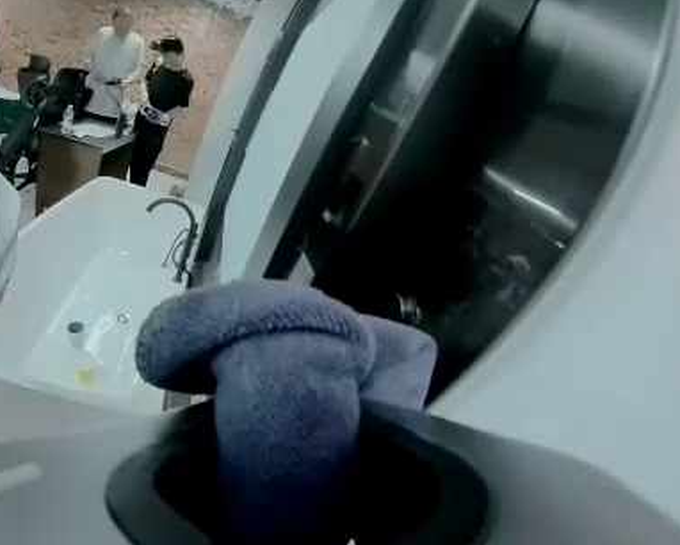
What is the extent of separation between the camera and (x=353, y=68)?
0.503 feet

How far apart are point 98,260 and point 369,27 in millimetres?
1821

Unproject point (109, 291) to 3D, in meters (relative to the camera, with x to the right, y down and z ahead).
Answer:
(-1.239, 0.109, 1.137)

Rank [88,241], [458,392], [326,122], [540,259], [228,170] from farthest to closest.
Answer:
[228,170] > [88,241] > [326,122] > [458,392] > [540,259]

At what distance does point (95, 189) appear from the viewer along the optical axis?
3.660 ft

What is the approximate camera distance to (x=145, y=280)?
131.2 centimetres

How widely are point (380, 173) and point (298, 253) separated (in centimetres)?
8.1

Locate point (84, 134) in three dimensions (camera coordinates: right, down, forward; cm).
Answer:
(-163.3, -91.1, 115.5)

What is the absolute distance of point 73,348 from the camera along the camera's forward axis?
0.794 metres

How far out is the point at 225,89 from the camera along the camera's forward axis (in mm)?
1961

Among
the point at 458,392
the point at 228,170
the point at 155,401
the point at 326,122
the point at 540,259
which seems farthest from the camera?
the point at 228,170

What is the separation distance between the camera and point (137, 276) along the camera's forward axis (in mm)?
1314

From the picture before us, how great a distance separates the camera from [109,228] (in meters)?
1.312

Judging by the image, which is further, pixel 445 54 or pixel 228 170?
pixel 228 170

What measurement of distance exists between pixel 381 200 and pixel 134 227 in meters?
1.831

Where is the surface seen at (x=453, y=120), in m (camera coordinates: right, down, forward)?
(0.058, -0.075, 0.119)

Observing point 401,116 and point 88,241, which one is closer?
point 401,116

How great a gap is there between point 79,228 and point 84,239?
9.5 cm

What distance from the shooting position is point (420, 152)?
12.7 centimetres

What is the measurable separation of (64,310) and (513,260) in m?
1.577

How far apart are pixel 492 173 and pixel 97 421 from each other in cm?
79.6

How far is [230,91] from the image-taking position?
1967 millimetres
